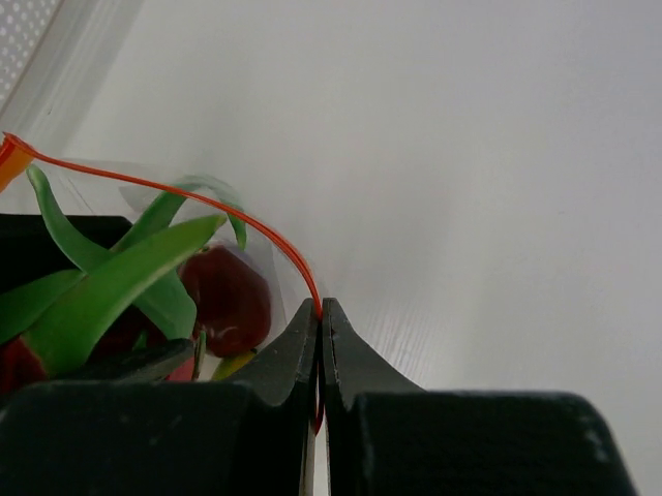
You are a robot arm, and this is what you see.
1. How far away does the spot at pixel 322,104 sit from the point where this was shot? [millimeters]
387 millimeters
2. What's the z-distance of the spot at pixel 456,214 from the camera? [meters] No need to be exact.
0.38 meters
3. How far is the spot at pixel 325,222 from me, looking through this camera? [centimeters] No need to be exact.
37 centimeters
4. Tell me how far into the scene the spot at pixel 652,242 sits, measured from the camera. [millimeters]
396 millimeters
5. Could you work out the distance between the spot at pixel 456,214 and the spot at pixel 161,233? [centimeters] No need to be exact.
31 centimeters
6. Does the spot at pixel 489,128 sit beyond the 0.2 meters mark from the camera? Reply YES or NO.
YES
